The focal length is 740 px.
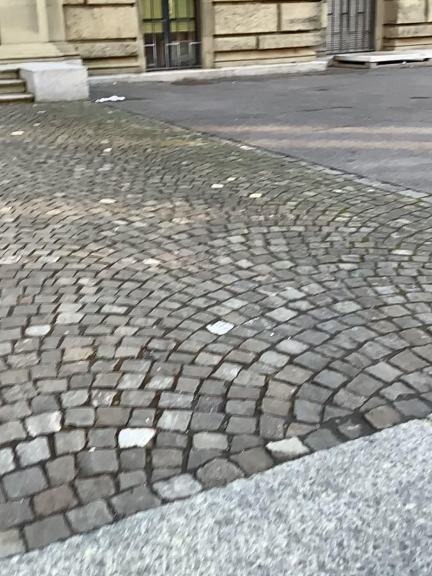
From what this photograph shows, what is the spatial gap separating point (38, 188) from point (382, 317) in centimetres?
262

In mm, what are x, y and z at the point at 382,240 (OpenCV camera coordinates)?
(788, -226, 3479)

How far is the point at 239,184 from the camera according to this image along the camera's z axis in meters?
4.53

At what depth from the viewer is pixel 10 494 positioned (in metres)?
1.79

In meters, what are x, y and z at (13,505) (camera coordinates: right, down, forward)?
(-0.47, 0.50, 1.75)

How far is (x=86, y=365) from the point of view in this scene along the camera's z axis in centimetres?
237

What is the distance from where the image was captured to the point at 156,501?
68.7 inches

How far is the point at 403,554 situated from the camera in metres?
1.56

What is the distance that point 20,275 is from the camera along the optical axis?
3133mm

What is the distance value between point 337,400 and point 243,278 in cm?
101

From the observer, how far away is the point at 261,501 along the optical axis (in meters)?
1.73

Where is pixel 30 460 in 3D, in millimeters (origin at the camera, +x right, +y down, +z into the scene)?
(-470, 435, 1911)

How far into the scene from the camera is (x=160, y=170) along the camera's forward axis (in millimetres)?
4889

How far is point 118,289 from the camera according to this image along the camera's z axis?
2972mm

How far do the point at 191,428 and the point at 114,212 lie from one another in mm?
2185

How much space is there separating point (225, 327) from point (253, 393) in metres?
0.46
